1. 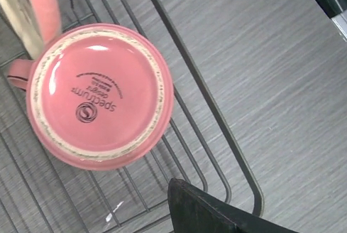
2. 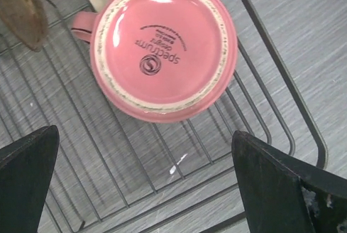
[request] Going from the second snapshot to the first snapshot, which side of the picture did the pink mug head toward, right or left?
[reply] left
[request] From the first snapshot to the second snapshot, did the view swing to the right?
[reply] no
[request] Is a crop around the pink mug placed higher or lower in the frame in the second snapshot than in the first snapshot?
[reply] higher
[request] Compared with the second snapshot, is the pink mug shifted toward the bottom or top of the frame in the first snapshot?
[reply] bottom
